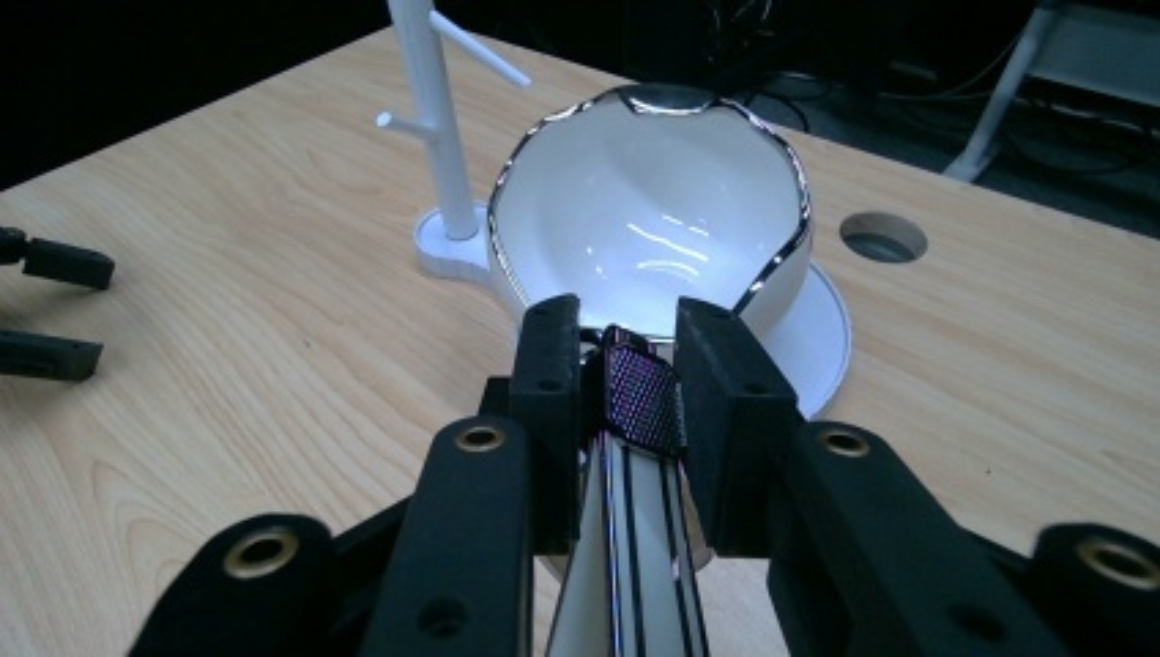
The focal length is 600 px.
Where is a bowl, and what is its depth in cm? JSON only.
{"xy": [649, 201], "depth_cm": 30.7}
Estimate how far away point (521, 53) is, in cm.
56.8
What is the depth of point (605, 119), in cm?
27.3
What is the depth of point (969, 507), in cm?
24.1
